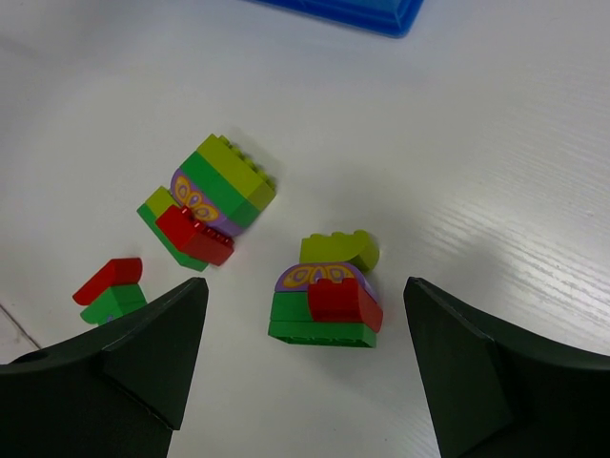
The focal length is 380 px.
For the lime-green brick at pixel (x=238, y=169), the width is 1in.
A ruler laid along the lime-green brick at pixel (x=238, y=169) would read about 3in.
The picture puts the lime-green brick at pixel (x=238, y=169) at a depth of 11in.
